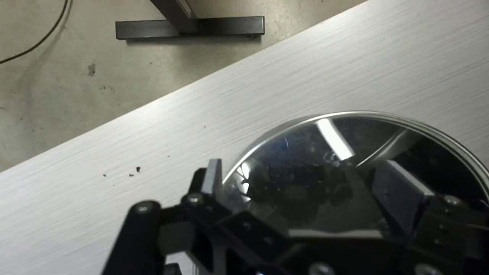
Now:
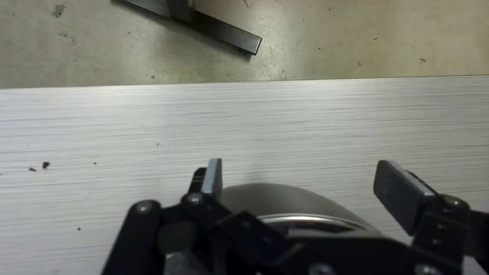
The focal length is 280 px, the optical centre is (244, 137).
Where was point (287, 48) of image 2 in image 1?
[291, 15]
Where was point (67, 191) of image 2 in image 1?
[158, 182]
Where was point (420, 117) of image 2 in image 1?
[406, 21]
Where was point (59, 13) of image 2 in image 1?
[93, 72]
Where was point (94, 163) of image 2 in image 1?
[168, 156]
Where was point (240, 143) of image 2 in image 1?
[263, 103]
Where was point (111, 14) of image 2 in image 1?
[131, 54]
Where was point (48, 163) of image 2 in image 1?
[139, 167]
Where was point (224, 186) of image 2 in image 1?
[264, 139]
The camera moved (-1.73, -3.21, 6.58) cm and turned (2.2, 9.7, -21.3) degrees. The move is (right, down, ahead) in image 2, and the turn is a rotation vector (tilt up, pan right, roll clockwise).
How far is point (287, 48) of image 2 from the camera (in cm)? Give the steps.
In image 1: (291, 15)
Lens distortion: small
Corrected for the turn = (291, 15) rotated by (-2.2, -9.7, 21.3) degrees = (281, 46)
Disparity in x = 281 - 287 = -6 px, too small to triangulate
Depth: about 118.6 cm
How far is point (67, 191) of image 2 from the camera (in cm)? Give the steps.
In image 1: (158, 182)
Lens distortion: small
Corrected for the turn = (158, 182) rotated by (-2.2, -9.7, 21.3) degrees = (89, 150)
Disparity in y = 150 - 191 = -41 px
Pixels from centre = 150 - 137 = 13 px
Depth = (focal length * move down - pixels from centre * move ahead) / disparity = (280 * (-3.21) - 13 * 6.58) / (-41) = (-898.8 - 85.54) / (-41) = -984.34 / (-41) = 24.0 cm
